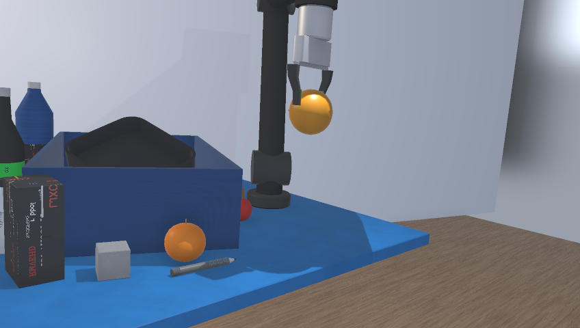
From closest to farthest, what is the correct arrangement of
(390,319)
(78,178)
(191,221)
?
1. (78,178)
2. (191,221)
3. (390,319)

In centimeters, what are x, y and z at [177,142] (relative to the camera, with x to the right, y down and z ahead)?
(-26.0, -5.0, 109.9)

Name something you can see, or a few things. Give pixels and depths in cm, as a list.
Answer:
- cube [112, 260]: 79.9 cm
- box [33, 229]: 74.9 cm
- marker [200, 266]: 86.4 cm

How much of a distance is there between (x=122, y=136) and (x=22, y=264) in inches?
18.33

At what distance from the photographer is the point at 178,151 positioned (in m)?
1.111

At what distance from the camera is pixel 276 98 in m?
1.363

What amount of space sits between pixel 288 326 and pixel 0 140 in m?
1.915

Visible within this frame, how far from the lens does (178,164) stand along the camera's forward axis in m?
1.097

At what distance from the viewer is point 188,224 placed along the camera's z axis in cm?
90.5

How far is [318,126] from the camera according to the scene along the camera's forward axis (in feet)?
2.789

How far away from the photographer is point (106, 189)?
893mm

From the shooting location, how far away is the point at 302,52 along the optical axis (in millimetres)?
816

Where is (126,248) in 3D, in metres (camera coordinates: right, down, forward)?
(-0.280, 0.144, 0.814)

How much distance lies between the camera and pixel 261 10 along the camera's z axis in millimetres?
1403

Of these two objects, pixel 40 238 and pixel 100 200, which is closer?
pixel 40 238

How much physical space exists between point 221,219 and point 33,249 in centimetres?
34.9

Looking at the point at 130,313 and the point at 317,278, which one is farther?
the point at 317,278

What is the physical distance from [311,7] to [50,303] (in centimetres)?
63.0
